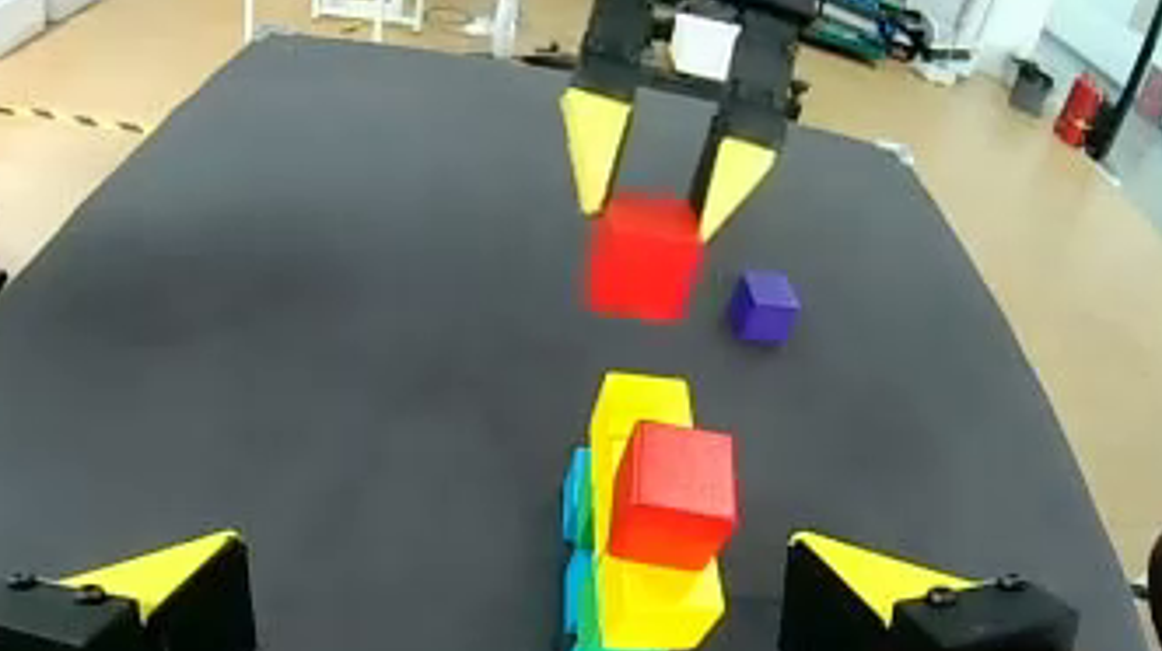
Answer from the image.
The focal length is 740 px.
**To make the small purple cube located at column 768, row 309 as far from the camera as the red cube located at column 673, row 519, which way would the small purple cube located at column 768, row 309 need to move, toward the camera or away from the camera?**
toward the camera

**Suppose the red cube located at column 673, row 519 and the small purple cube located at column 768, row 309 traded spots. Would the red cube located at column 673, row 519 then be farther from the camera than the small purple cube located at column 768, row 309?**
yes

